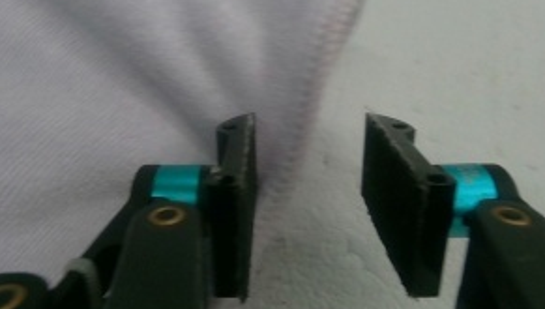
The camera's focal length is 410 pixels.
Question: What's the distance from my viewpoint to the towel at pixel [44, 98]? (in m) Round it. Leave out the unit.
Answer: 0.12

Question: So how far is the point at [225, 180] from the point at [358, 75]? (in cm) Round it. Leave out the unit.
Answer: 9

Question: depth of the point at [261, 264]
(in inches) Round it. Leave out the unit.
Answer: 5

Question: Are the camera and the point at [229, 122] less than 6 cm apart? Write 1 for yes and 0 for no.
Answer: 0

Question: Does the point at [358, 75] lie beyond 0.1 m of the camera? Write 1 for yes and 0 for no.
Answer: 1

